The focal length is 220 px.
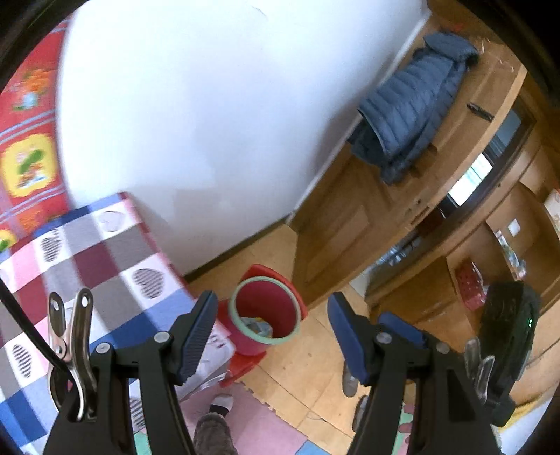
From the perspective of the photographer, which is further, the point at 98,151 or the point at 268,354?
the point at 268,354

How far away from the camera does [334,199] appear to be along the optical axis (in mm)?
1294

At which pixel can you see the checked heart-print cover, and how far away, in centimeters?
(105, 266), 28.0 centimeters

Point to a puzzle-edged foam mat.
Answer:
(266,427)

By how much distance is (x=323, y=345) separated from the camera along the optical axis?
1.198 meters

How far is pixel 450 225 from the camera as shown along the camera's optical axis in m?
1.058

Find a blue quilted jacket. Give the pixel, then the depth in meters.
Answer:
(413, 116), 0.492 meters

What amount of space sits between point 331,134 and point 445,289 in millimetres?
1115

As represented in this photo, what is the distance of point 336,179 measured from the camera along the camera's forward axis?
136.3 cm

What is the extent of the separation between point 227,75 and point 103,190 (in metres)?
0.366

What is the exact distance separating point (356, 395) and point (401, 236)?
42.76 inches

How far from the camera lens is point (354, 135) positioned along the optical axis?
2.741ft

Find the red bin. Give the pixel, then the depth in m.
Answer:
(270, 308), 0.828 m

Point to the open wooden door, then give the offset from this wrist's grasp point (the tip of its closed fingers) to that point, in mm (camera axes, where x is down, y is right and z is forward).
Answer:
(354, 224), offset (-107, 383, 815)

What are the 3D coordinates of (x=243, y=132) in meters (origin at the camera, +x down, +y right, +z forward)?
(-0.314, -0.083, 0.571)

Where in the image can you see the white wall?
(196, 116)

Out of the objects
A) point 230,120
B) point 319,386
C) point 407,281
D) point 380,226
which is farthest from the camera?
point 407,281

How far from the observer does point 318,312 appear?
1.344m

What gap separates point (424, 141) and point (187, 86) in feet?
2.428

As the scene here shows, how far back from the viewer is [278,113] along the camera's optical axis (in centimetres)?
61.1

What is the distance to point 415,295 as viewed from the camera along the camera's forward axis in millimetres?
1142

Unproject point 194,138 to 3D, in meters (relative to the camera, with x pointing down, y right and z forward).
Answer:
(-0.245, -0.186, 0.455)

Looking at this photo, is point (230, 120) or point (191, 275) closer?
point (230, 120)
